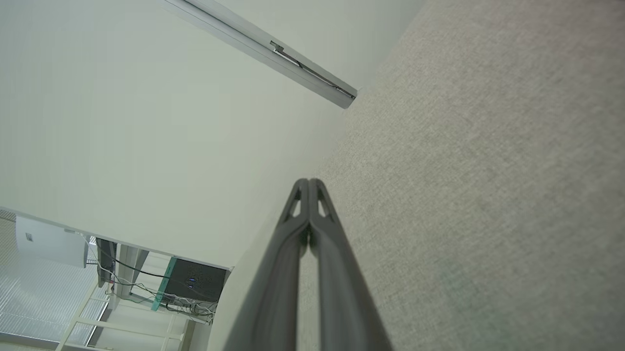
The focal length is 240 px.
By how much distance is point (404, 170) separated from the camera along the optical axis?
0.648ft

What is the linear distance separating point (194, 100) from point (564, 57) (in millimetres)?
720

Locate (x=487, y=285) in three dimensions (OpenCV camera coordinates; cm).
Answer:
(9.0, 5.8, 11.8)

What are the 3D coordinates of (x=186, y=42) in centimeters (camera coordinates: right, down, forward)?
(-30.4, -31.6, 57.0)

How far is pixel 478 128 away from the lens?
154 millimetres

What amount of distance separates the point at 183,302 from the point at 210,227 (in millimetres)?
1195

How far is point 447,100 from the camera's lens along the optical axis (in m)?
0.187

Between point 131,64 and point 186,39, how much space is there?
0.545ft

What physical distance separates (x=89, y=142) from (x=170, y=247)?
557 mm

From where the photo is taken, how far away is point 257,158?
78.2 centimetres

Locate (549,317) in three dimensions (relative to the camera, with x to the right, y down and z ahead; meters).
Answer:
(0.101, 0.062, 0.095)

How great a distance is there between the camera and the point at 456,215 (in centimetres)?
14.5

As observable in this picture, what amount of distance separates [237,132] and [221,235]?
527 mm

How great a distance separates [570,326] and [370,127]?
0.223 m

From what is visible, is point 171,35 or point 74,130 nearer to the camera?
point 171,35

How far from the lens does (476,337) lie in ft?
0.375

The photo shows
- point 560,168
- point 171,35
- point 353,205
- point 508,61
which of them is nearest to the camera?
point 560,168

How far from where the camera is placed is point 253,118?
697 mm

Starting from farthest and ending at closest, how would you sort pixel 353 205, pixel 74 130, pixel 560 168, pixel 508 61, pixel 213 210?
pixel 213 210, pixel 74 130, pixel 353 205, pixel 508 61, pixel 560 168

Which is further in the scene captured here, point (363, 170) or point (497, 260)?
point (363, 170)

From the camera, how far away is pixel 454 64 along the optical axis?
195 millimetres

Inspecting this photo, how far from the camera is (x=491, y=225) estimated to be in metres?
0.127

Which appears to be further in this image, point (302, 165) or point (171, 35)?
point (302, 165)
